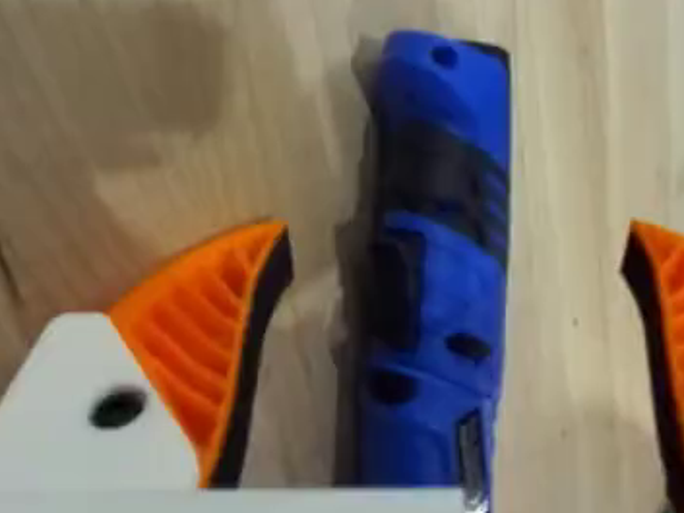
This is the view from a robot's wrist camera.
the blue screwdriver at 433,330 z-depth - 20.0 cm
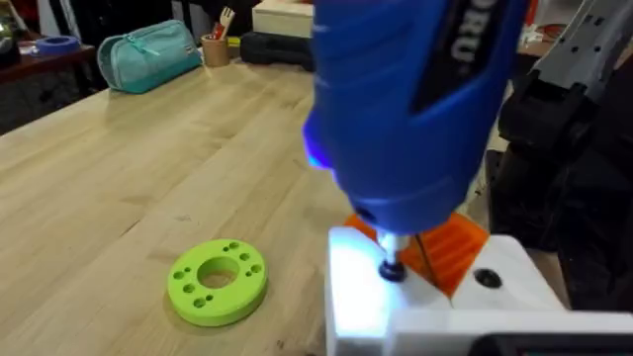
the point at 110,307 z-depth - 31.8 cm
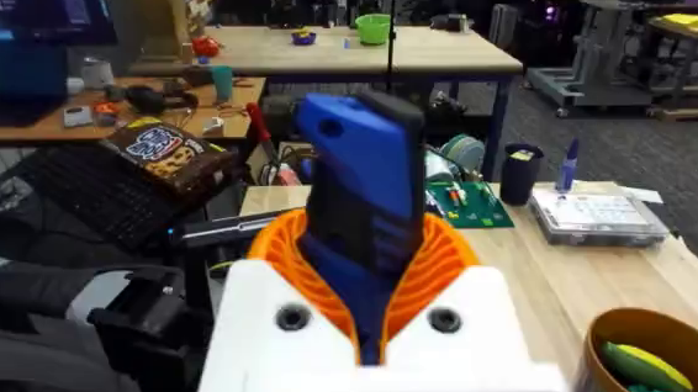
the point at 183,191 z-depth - 82.6 cm
